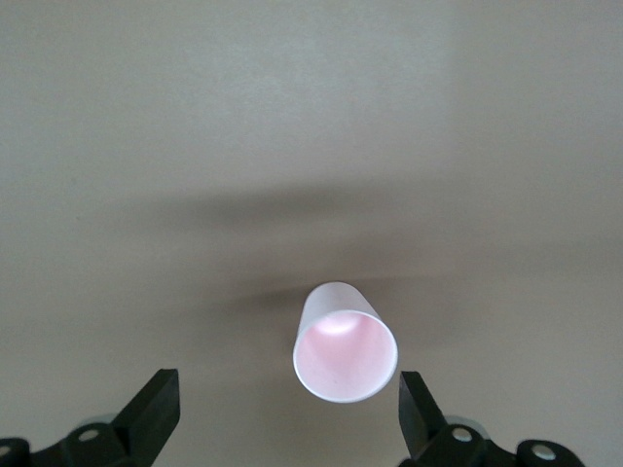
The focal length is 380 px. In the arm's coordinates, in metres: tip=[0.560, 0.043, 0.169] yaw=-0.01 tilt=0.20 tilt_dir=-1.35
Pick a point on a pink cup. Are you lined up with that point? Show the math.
Pink cup: pixel (345, 343)
Going straight down, the gripper lands at: (293, 252)
Offset right in the image ≈ 0.044 m
Offset up in the image ≈ -0.080 m
Image right, in the arm's axes = (cos(yaw), sin(yaw)) = (cos(-0.01), sin(-0.01)) = (1.000, -0.010)
Image up, in the arm's axes = (-sin(yaw), cos(yaw)) = (0.010, 1.000)
Move = offset right × image right + offset up × image up = 0.044 × (1.000, -0.010) + (-0.080) × (0.010, 1.000) = (0.043, -0.080) m
Target = tip + move = (0.560, 0.043) + (0.043, -0.080) = (0.603, -0.037) m
Distance to move = √(0.043² + (-0.080)²) = 0.091 m
Lined up (within 0.02 m)? 0.091 ≥ 0.02, so no
